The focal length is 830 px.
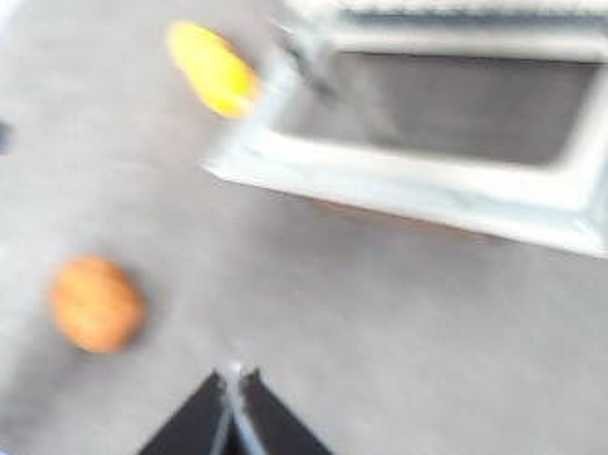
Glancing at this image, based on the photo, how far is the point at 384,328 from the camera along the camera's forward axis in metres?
0.53

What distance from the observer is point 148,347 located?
2.018 feet

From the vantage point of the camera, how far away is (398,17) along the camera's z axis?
2.029 feet

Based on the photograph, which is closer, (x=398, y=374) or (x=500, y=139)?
(x=398, y=374)

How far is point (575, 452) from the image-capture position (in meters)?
0.44

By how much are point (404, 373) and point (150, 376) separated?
0.20m

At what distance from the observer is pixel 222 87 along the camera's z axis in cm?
67.7

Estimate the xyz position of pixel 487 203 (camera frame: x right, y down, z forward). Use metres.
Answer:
(0.108, -0.014, 0.500)

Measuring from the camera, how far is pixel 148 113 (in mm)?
758

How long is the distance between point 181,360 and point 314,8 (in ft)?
0.96

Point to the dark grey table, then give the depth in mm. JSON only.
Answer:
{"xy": [428, 345], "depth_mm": 509}

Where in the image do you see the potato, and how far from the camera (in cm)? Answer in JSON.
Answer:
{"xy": [98, 304], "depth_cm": 59.2}

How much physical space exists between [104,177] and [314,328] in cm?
28.9

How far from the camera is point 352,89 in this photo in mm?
649

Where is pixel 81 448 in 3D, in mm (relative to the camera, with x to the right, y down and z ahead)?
(-162, 161, 595)

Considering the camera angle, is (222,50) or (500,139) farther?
(222,50)

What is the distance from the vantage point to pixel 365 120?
0.63m

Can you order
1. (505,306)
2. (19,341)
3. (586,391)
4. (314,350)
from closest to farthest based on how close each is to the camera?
(586,391)
(505,306)
(314,350)
(19,341)

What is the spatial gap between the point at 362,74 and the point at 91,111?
0.30 meters
